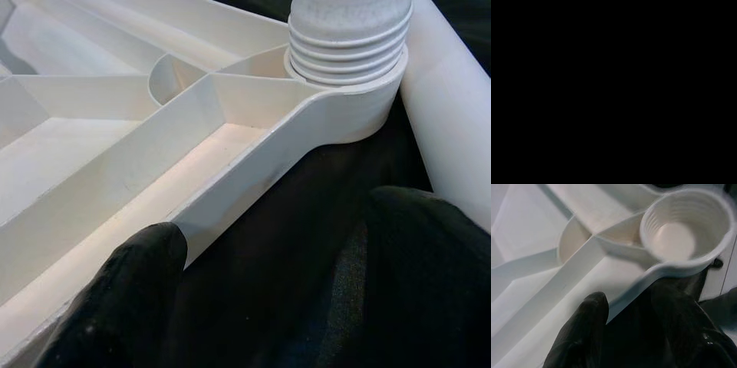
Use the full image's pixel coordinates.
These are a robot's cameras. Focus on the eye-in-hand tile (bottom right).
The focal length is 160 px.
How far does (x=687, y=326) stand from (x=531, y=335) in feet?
0.46

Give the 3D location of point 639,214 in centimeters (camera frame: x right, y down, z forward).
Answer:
(2.0, -5.0, 12.7)

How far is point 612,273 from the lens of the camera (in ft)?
0.46

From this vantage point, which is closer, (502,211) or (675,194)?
(675,194)

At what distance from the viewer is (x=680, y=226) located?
4.95 inches

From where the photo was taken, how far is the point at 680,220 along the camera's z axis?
0.412 feet

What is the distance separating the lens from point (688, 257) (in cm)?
11.7

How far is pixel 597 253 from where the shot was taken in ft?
0.46

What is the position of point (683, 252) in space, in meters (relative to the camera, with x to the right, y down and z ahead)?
(0.052, -0.018, 0.118)

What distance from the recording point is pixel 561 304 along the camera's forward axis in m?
0.15

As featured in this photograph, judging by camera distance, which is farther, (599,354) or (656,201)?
(656,201)

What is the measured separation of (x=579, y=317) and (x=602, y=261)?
0.276ft

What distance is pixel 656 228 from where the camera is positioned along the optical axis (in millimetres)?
127

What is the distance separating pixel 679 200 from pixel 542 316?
153mm

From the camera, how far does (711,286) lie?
111mm

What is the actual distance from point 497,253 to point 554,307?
0.12 m

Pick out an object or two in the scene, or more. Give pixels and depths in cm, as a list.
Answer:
- empty leg socket (679, 234): 12.4 cm

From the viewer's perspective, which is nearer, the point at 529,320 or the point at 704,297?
the point at 704,297
